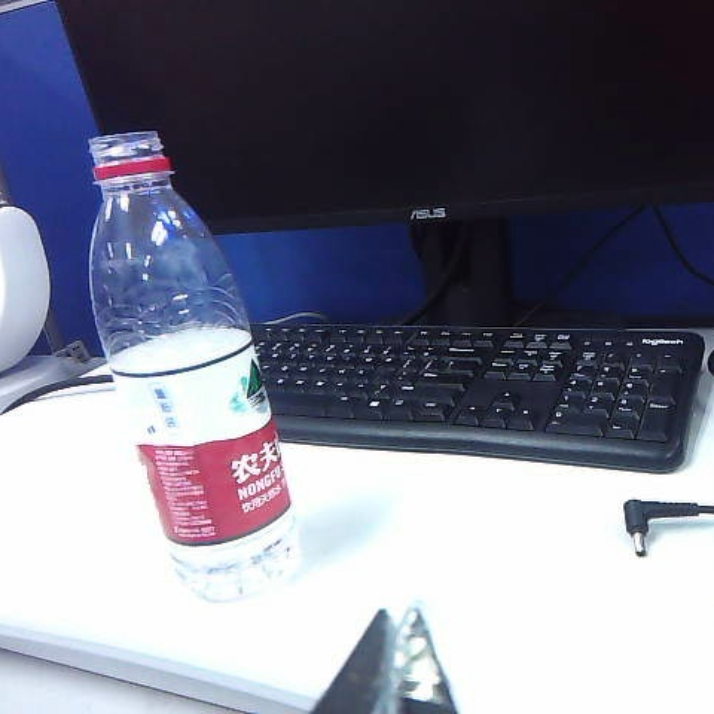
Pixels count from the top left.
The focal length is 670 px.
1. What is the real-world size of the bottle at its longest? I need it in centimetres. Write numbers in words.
twenty-two centimetres
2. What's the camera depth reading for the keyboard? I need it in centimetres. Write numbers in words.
forty-five centimetres
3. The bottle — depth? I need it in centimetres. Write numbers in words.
twenty-nine centimetres
